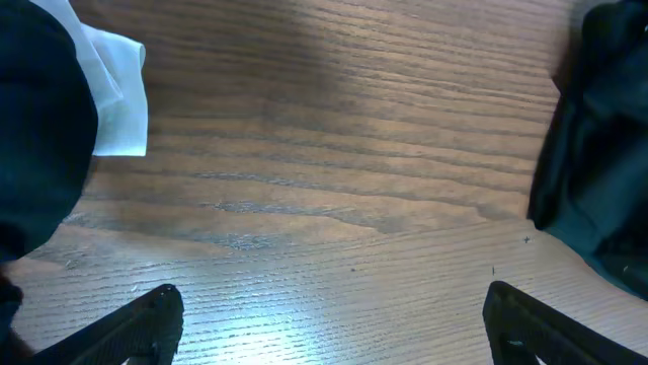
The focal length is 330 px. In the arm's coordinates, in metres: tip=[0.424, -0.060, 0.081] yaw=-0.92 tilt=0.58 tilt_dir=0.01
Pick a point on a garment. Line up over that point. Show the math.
Garment: at (597, 152)
Going straight down, the gripper lands at: (263, 243)
Error right in the picture: about 0.243 m
Error up in the picture: about 0.057 m
Picture right, in the arm's axes = (cos(yaw), sin(yaw)) = (cos(-0.92), sin(-0.92)) = (0.606, -0.796)
Picture up, in the arm's axes = (-sin(yaw), cos(yaw)) = (0.796, 0.606)
Move = error right * picture right + error up * picture up = 0.243 * (0.606, -0.796) + 0.057 * (0.796, 0.606) = (0.193, -0.159) m
New position = tip + move = (0.424, -0.060) + (0.193, -0.159) = (0.617, -0.219) m
Length of the move = sqrt(0.193^2 + (-0.159)^2) = 0.250 m
Lined up to begin with (within 0.02 m)? 0.250 >= 0.02, so no
